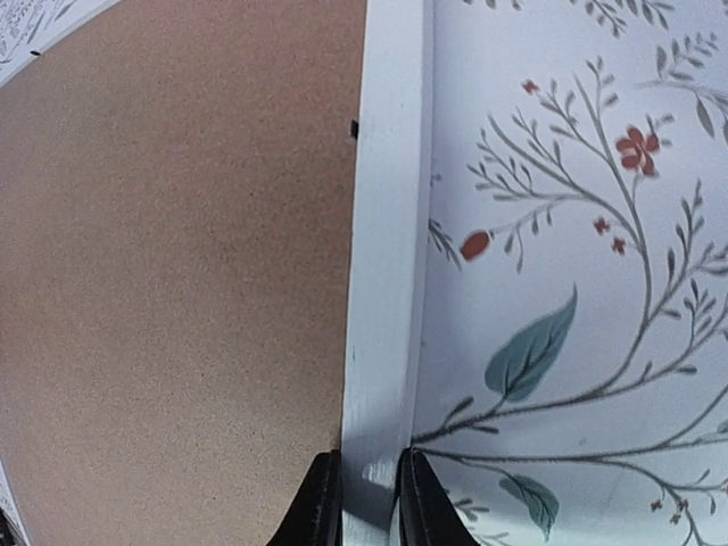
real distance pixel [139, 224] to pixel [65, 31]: 16 centimeters.
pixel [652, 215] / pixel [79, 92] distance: 22 centimeters.
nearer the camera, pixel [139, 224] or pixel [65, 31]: Pixel [139, 224].
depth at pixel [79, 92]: 13 centimeters.
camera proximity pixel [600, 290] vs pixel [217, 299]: Pixel [600, 290].
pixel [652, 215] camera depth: 8 centimeters.
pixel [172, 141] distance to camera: 11 centimeters.
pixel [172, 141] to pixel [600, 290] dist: 13 centimeters.
